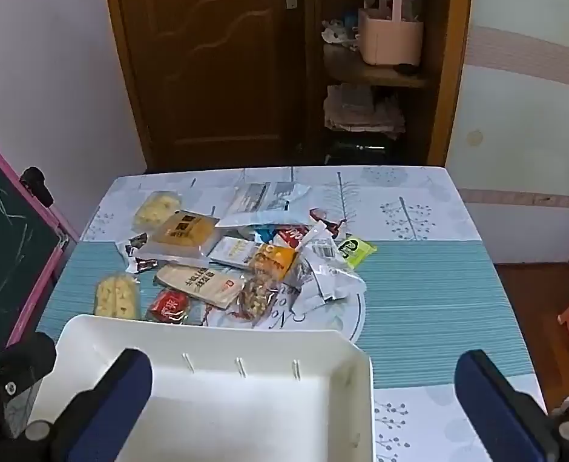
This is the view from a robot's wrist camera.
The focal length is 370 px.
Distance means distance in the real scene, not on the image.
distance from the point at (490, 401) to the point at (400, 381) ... 31.7 centimeters
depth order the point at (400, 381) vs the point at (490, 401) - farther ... the point at (400, 381)
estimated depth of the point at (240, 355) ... 36.2 centimeters
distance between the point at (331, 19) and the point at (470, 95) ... 72.7 centimeters
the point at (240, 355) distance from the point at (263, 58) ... 142.1 centimeters
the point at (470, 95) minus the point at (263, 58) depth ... -59.9 centimeters
